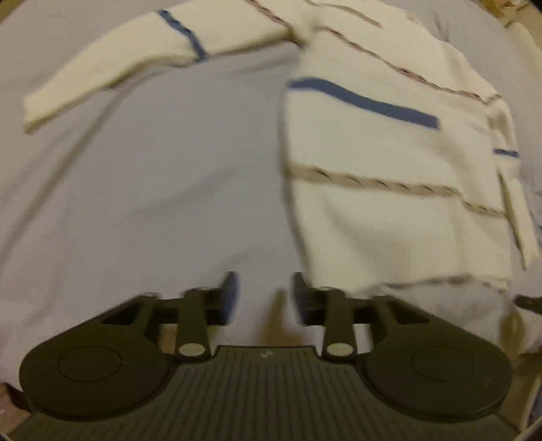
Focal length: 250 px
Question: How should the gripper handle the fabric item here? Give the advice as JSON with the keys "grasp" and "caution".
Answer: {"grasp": "pinch an edge or corner of the fabric gently", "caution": "avoid catching the surface underneath and lift slowly so it does not bunch up"}

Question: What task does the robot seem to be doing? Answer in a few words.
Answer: Probably folding or arranging clothing.

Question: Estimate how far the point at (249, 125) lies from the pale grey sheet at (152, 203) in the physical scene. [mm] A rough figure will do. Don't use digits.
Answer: One hundred forty millimetres

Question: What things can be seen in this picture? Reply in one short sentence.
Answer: A cream garment with dark stripes lies on a plain grey surface, with the black gripper's two fingers at the bottom.

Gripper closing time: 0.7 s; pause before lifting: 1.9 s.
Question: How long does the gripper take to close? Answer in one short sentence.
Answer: The gripper takes 0.7 s to close.

